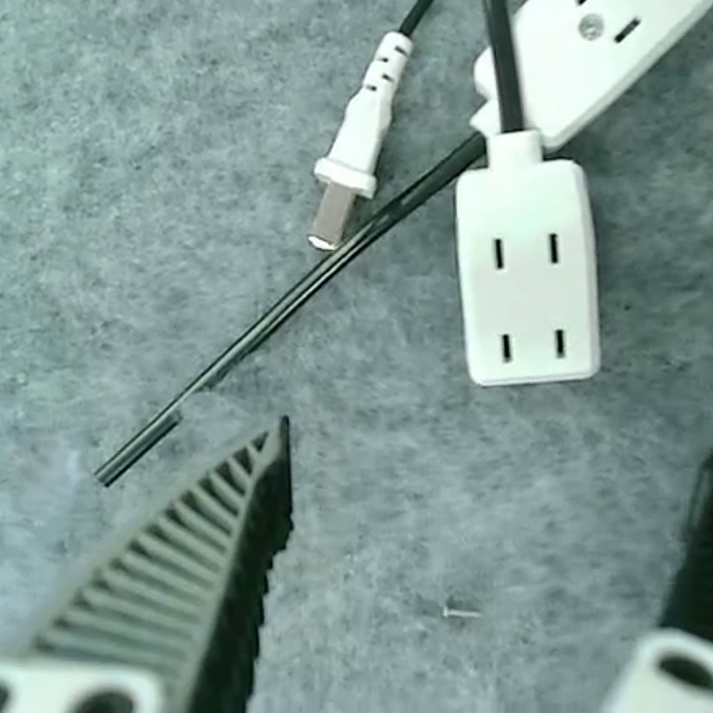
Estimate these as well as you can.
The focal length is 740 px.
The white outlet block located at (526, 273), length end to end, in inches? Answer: around 2.2 in
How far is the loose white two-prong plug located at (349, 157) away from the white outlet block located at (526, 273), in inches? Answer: around 2.0 in
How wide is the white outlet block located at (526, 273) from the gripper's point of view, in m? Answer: around 0.029 m
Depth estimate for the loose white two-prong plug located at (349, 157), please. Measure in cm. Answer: around 17.5 cm
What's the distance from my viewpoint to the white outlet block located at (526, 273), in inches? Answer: around 6.4 in
